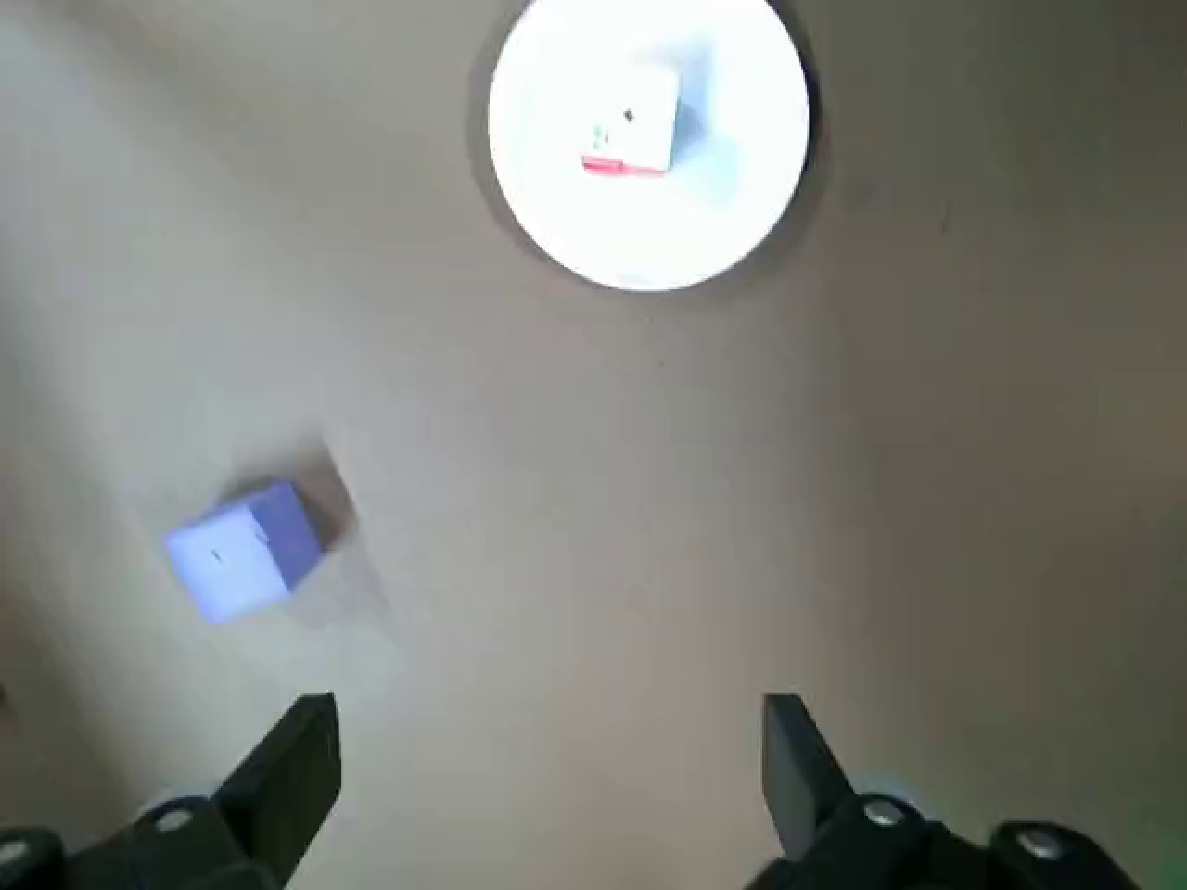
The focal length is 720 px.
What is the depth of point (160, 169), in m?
0.434
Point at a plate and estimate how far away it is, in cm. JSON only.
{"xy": [740, 204], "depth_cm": 42.5}
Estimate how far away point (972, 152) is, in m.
0.432
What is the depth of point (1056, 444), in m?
0.473
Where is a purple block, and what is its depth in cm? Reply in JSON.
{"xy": [243, 546], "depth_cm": 42.3}
